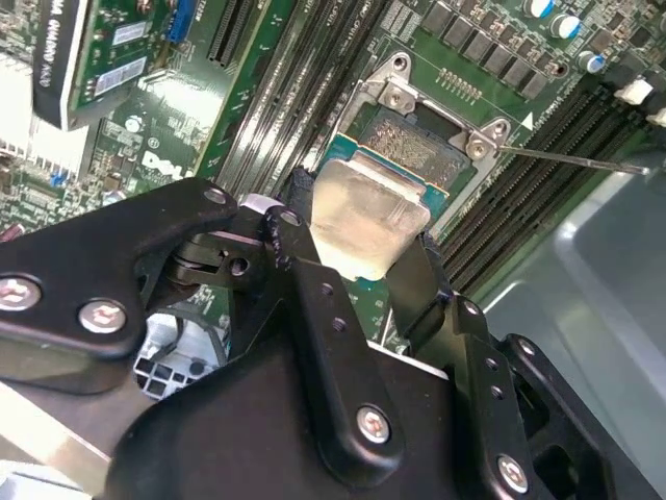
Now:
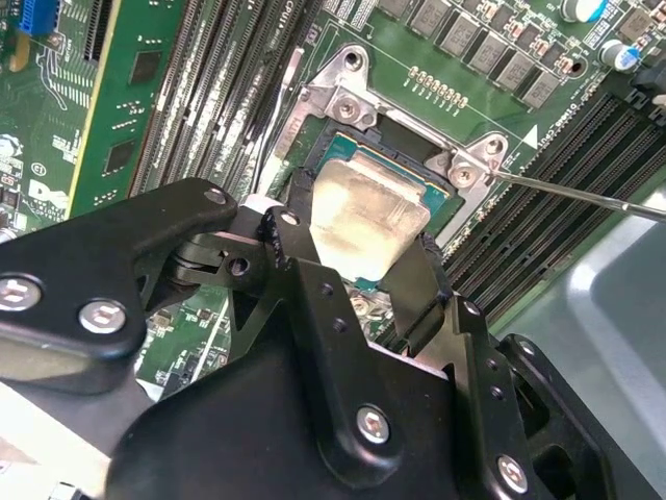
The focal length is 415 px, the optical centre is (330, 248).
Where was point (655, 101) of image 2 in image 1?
[615, 94]
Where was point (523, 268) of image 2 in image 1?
[521, 224]
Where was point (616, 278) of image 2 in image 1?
[591, 230]
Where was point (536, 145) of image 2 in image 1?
[531, 127]
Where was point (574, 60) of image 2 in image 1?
[559, 65]
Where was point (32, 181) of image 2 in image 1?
[147, 152]
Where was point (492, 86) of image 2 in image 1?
[500, 83]
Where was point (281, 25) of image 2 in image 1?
[350, 37]
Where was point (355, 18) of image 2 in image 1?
[403, 33]
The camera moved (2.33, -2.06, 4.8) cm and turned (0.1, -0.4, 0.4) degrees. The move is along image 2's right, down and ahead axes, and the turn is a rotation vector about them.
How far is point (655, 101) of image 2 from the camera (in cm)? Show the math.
Match in image 1: (615, 94)
Lens distortion: small
Corrected for the turn = (615, 94) rotated by (-0.1, 0.4, -0.4) degrees = (618, 92)
Parallax in x = 618 - 655 = -37 px
Pixels from centre = 618 - 330 = 288 px
Depth = (focal length * move right - pixels from centre * move ahead) / parallax = (415 * 2.33 - 288 * 4.8) / (-37) = (966.95 - 1382.4) / (-37) = -415.45 / (-37) = 11.2 cm
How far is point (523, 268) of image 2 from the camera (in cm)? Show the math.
Match in image 1: (521, 224)
Lens distortion: small
Corrected for the turn = (521, 224) rotated by (-0.1, 0.4, -0.4) degrees = (524, 223)
Parallax in y = 223 - 268 = -45 px
Pixels from centre = 223 - 248 = -25 px
Depth = (focal length * move down - pixels from centre * move ahead) / parallax = (415 * (-2.06) - (-25) * 4.8) / (-45) = (-854.9 - (-120)) / (-45) = -734.9 / (-45) = 16.3 cm
